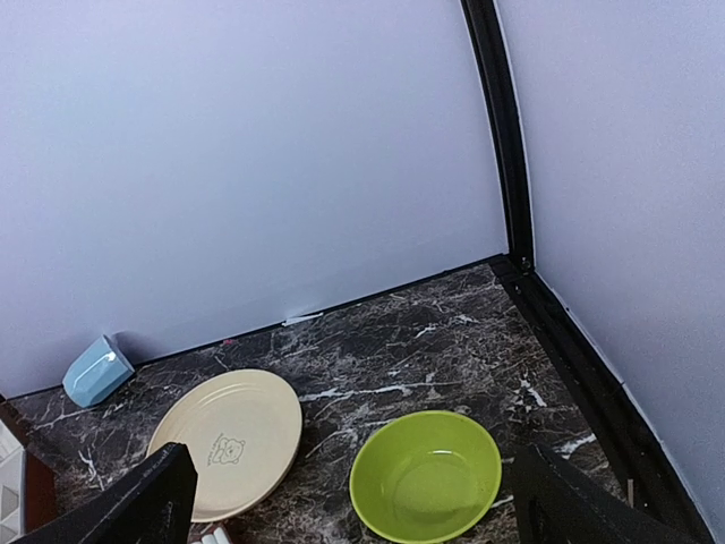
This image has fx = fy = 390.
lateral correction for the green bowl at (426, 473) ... Right
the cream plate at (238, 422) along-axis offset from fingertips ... 0.236 metres
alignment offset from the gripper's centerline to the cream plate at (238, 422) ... Left: 0.132 metres / down: 0.246 metres
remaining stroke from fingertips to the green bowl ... 0.127 metres
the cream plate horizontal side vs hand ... Left
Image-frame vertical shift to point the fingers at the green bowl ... Down
